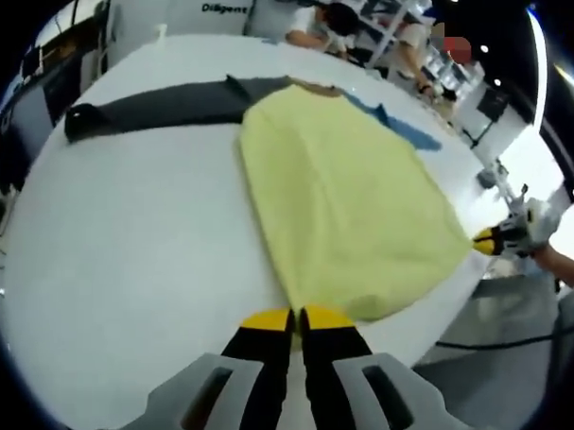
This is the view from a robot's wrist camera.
Q1. depth check: the spot at pixel (295, 281) vs the spot at pixel (431, 232), which is farther
A: the spot at pixel (295, 281) B: the spot at pixel (431, 232)
A1. B

Q2. what depth is the spot at pixel (202, 251) at
A: 2.9 inches B: 5.6 inches
A2. B

Q3. whether the spot at pixel (292, 124) is farther from the viewer than the spot at pixel (234, 300)
A: Yes B: No
A3. A

